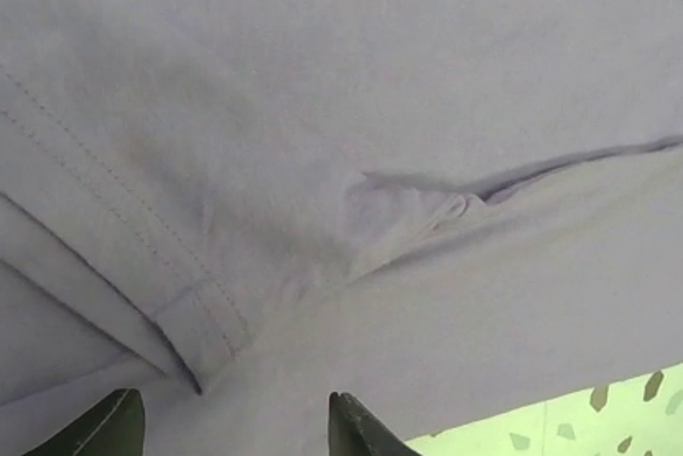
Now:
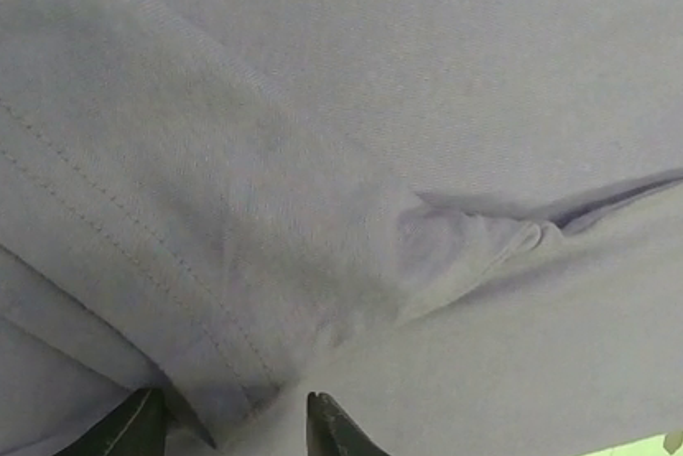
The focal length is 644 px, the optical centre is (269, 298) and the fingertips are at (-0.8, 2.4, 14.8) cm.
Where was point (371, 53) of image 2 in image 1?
[317, 53]
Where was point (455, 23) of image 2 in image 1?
[384, 29]
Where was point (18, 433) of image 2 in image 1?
[29, 381]
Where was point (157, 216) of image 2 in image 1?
[147, 186]
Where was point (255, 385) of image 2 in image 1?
[233, 334]
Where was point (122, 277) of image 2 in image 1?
[118, 238]
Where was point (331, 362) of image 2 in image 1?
[297, 315]
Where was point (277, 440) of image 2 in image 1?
[254, 386]
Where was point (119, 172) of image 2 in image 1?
[116, 147]
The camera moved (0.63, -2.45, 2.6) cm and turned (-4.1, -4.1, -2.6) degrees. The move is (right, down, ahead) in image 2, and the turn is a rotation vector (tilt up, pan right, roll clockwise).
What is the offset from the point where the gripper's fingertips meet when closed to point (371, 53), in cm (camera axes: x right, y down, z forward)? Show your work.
Match in image 1: (317, 53)
Lens distortion: small
Corrected for the turn = (317, 53) rotated by (4.1, 4.1, 2.6) degrees = (379, 0)
Shift in y = 0 − 53 = -53 px
Pixels from centre = 0 − 298 = -298 px
Depth = (focal length × move down − pixels from centre × move ahead) ÷ shift = (644 × (-2.45) − (-298) × 2.6) ÷ (-53) = (-1577.8 − (-774.8)) ÷ (-53) = -803 ÷ (-53) = 15.2 cm
Right of the camera = (x − centre x) × depth ÷ focal length = (371 − 269) × 15.2 ÷ 644 = 2.4 cm
Down from the camera = (y − centre y) × depth ÷ focal length = (53 − 298) × 15.2 ÷ 644 = -5.8 cm
Offset = (right, down, depth) − fingertips = (2.4, -5.8, 15.2) − (-0.8, 2.4, 14.8) = (3.2, -8.2, 0.4) cm
If I closed now, would that point be between the fingertips? no
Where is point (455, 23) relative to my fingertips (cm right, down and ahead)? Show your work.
Match in image 1: (384, 29)
Lens distortion: small
Corrected for the turn = (384, 29) rotated by (4.1, 4.1, 2.6) degrees = (451, -25)
Shift in y = -25 − 23 = -48 px
Pixels from centre = -25 − 298 = -323 px
Depth = (focal length × move down − pixels from centre × move ahead) ÷ shift = (644 × (-2.45) − (-323) × 2.6) ÷ (-48) = (-1577.8 − (-839.8)) ÷ (-48) = -738 ÷ (-48) = 15.4 cm
Right of the camera = (x − centre x) × depth ÷ focal length = (455 − 269) × 15.4 ÷ 644 = 4.4 cm
Down from the camera = (y − centre y) × depth ÷ focal length = (23 − 298) × 15.4 ÷ 644 = -6.6 cm
Offset = (right, down, depth) − fingertips = (4.4, -6.6, 15.4) − (-0.8, 2.4, 14.8) = (5.2, -9.0, 0.6) cm
If I closed now, would that point be between the fingertips? no
